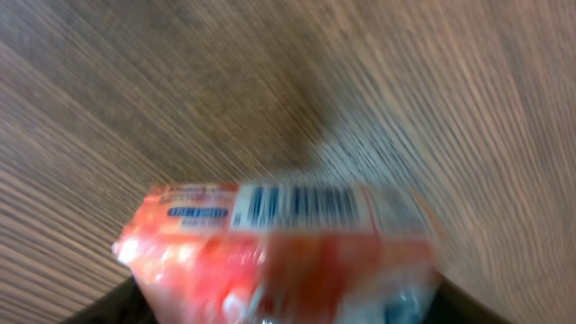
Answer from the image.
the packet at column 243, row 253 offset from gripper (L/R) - Left 1.0cm.
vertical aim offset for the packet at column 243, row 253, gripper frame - Up 2.1cm.
